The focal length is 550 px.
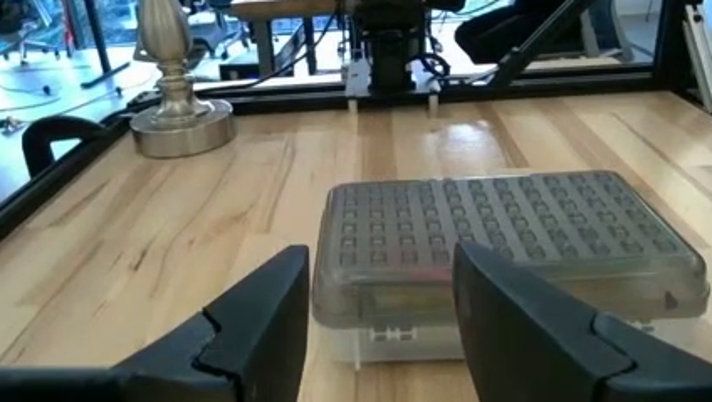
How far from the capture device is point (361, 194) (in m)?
0.38

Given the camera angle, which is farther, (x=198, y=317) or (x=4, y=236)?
(x=4, y=236)

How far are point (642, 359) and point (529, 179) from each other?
33.3 centimetres

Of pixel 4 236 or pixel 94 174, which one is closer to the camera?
pixel 4 236

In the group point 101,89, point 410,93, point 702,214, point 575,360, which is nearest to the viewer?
point 575,360

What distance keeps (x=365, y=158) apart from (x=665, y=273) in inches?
13.64

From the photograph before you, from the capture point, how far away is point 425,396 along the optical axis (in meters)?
0.30

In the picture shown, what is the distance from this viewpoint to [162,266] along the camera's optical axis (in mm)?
428

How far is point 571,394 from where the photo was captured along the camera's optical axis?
64 millimetres

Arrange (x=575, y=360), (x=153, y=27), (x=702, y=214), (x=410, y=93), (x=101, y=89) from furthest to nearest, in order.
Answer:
(x=101, y=89)
(x=410, y=93)
(x=153, y=27)
(x=702, y=214)
(x=575, y=360)

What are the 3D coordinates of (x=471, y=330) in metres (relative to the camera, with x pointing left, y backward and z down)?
(-0.020, -0.096, 0.022)

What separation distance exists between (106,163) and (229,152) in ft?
0.48

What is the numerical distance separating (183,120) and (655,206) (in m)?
0.51

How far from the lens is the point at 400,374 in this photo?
316mm

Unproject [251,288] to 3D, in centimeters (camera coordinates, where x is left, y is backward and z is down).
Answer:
(1.6, -8.4, 1.3)

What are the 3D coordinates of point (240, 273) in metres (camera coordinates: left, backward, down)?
(0.087, -0.411, 0.054)

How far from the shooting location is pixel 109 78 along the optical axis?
381.0cm

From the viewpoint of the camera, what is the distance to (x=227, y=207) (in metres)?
0.51

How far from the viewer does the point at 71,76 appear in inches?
154.41

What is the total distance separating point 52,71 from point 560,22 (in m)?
4.36

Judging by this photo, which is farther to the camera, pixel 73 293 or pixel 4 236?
pixel 4 236

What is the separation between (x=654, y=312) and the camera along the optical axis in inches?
11.61

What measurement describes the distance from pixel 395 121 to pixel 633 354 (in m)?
0.63
